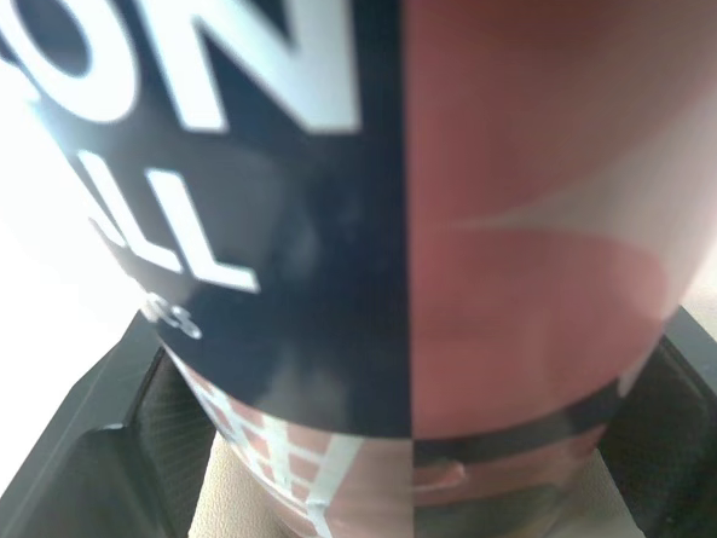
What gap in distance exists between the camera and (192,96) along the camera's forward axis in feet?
0.113

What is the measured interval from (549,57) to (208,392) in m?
0.047

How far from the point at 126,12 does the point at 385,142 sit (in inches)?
0.79

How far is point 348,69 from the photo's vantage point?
3.2cm

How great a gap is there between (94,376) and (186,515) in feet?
0.079

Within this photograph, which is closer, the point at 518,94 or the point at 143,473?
the point at 518,94

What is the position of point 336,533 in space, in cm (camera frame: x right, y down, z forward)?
(-0.3, 3.5, 6.3)

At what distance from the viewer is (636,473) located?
0.215 ft

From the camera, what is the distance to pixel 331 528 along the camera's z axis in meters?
0.062

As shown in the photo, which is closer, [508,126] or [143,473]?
[508,126]

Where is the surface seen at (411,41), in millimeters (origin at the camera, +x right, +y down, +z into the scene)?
(3, -15, 31)

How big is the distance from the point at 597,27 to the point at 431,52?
0.44 inches

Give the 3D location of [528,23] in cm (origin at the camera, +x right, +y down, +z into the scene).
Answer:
(1.1, -1.6, 3.0)

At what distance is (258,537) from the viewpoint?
0.079m

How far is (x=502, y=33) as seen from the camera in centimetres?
3.0

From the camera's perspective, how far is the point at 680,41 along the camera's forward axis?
0.032 metres

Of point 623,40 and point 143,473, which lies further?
point 143,473

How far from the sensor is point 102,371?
0.198 ft

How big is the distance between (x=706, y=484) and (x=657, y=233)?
3.6 cm

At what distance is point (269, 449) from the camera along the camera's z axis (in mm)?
56
